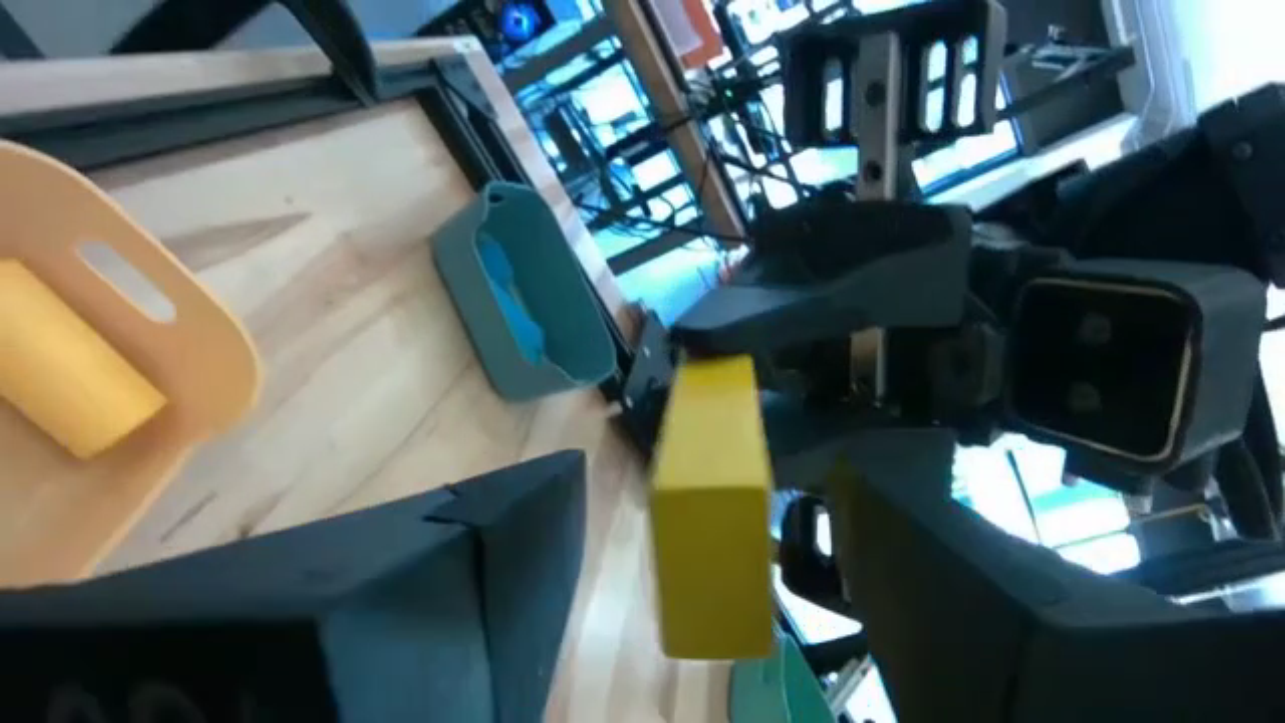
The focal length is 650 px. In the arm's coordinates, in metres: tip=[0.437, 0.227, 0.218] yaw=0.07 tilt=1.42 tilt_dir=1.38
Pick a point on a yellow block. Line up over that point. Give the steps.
Yellow block: at (71, 362)
Going straight down, the gripper lands: below the image
Offset right in the image ≈ -0.064 m
Offset up in the image ≈ 0.083 m
Image right, in the arm's axes = (cos(yaw), sin(yaw)) = (cos(0.07), sin(0.07)) = (0.998, 0.070)
Image up, in the arm's axes = (-sin(yaw), cos(yaw)) = (-0.070, 0.998)
Move = offset right × image right + offset up × image up = -0.064 × (0.998, 0.070) + 0.083 × (-0.070, 0.998) = (-0.070, 0.078) m
Goal = tip + move = (0.437, 0.227) + (-0.070, 0.078) = (0.367, 0.305) m
Length of the move = √((-0.070)² + 0.078²) = 0.105 m
Already lined up (within 0.02 m)? 0.105 ≥ 0.02, so no
